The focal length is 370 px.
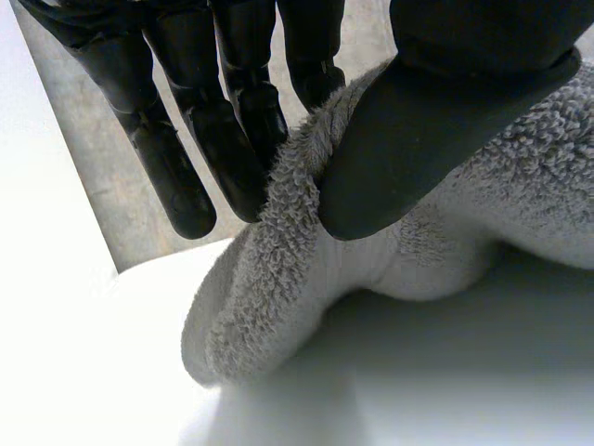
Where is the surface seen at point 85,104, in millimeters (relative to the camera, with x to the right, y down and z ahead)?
(-340, -195, 579)

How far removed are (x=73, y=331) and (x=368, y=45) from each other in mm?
606

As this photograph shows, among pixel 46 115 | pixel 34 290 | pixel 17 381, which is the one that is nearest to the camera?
pixel 17 381

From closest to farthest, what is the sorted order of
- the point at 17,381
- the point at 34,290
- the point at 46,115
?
the point at 17,381, the point at 34,290, the point at 46,115

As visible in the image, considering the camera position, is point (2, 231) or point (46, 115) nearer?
point (2, 231)

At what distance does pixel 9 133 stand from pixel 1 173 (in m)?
0.066

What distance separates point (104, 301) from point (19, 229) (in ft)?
0.458

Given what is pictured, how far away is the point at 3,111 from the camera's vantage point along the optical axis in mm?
451

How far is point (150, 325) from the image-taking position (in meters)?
0.384

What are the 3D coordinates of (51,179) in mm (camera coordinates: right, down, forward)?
(-348, -65, 510)

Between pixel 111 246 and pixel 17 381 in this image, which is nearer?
pixel 17 381

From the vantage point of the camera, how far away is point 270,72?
0.604 metres

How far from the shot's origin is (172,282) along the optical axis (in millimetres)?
498

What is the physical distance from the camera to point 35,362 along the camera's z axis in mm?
367

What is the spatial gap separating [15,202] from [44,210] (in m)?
0.048

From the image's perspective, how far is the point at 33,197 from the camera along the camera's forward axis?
1.512 ft

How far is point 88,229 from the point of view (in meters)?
0.571

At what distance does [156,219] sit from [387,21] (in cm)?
52.1

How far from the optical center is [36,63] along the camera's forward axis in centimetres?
55.5

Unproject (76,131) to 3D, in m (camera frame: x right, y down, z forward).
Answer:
(-0.359, -0.154, 0.586)

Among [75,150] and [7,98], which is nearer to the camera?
[7,98]

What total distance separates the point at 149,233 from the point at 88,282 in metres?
0.141

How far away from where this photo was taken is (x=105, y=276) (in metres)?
0.577
